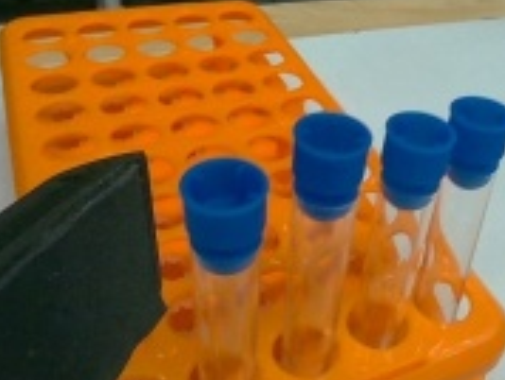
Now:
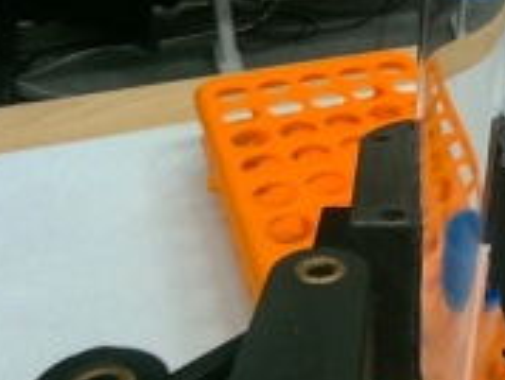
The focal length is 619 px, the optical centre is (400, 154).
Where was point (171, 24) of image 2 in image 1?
out of view
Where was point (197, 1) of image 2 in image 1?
out of view
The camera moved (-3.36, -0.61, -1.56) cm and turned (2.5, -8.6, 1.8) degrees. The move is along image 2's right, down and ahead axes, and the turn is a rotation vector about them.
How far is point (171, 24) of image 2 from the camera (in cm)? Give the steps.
Same point in image 1: out of view, so can't triangulate
Estimated depth ~ 200.5 cm
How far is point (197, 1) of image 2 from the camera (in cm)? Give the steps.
Same point in image 1: out of view, so can't triangulate
Estimated depth ~ 207.5 cm
